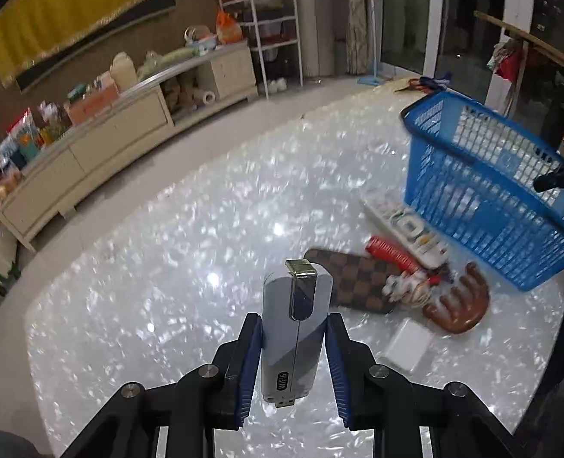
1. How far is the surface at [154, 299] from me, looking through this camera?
0.310 m
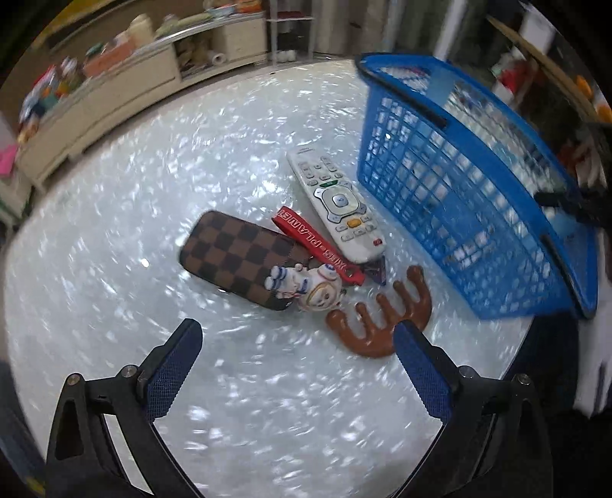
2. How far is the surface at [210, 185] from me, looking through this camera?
0.250 m
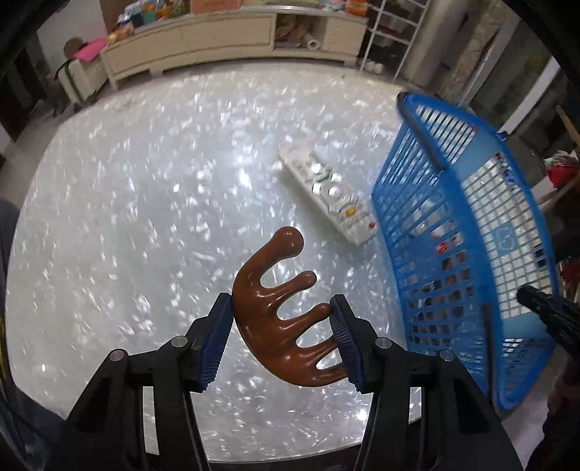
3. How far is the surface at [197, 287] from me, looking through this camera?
0.214 m
